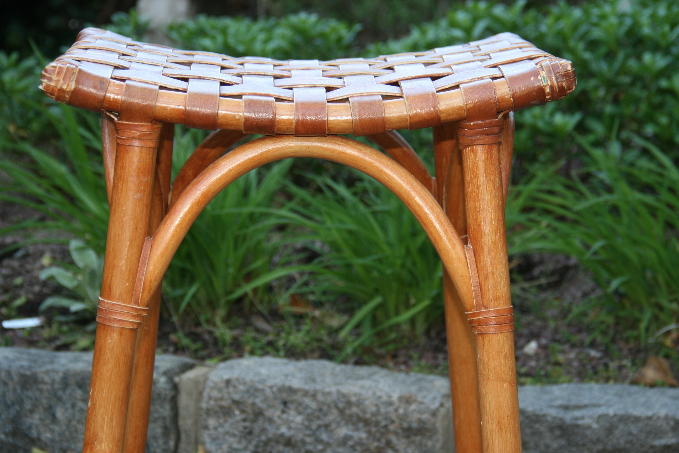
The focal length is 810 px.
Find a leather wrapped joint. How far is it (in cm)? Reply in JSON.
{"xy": [120, 314], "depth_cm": 68.8}
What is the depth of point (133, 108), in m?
0.655
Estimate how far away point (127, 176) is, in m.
0.683
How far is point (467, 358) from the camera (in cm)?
84.9
